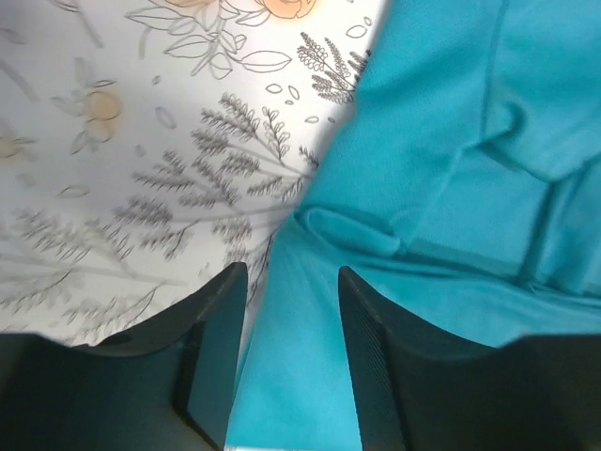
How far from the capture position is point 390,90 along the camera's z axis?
0.162 meters

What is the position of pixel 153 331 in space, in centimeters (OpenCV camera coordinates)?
(-3.1, 2.2, 8.1)

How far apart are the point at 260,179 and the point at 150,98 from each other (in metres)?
0.057

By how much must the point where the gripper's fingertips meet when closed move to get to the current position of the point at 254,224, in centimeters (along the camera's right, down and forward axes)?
(-1.8, -2.0, 2.9)

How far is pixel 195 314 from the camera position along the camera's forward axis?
3.65 inches

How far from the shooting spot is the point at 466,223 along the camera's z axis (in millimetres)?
199

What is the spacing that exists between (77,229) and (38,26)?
8.0 cm

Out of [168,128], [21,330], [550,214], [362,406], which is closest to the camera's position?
[362,406]

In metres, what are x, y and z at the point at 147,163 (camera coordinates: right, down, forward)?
(-0.063, -0.028, 0.158)

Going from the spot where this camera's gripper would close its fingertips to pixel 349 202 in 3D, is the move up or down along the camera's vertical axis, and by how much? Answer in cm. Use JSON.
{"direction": "up", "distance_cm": 3.1}

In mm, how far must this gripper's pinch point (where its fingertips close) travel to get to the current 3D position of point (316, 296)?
46

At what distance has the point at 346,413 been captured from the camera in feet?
0.724

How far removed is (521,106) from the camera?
17.1 centimetres

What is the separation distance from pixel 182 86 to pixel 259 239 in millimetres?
76

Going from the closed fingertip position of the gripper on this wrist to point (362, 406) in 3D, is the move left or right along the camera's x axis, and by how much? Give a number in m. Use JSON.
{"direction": "right", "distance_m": 0.020}

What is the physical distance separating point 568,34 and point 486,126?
53 millimetres

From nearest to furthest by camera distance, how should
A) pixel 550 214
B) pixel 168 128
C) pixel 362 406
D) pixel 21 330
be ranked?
1. pixel 362 406
2. pixel 168 128
3. pixel 21 330
4. pixel 550 214

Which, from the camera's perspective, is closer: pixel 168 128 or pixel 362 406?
pixel 362 406

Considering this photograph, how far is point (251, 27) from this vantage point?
146 millimetres

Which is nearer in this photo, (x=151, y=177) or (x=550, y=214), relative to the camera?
(x=151, y=177)

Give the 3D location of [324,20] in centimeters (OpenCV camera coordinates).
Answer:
(1.3, -8.6, 15.0)

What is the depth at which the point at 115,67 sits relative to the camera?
14.2 cm

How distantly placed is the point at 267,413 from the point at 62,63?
0.198 meters

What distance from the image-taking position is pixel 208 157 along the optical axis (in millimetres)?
162

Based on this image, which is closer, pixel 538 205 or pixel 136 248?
pixel 136 248

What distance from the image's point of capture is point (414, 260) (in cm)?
20.0

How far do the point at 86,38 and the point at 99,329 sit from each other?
0.132 meters
